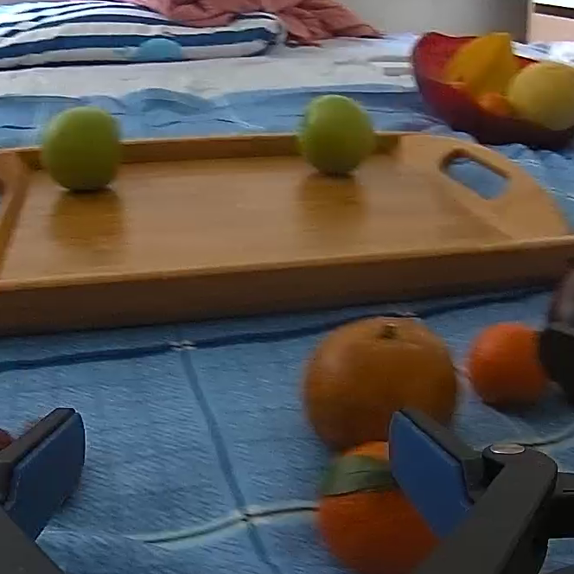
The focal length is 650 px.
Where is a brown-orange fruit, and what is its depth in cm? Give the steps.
Location: (377, 366)
Edge pixels: (303, 398), (450, 359)
Size in the image = √((450 - 303)² + (398 - 359)²) = 152 px
True size ≈ 4.9 cm
Distance from the camera = focal length · true size / size in the image = 650 · 4.9 / 152 = 21.0 cm
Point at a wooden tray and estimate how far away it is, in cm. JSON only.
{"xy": [204, 226], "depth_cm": 38.1}
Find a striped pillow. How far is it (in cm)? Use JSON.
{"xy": [31, 34], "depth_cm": 113.6}
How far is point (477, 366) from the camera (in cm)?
22.9
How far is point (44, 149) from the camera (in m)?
0.41
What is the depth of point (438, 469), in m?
0.11
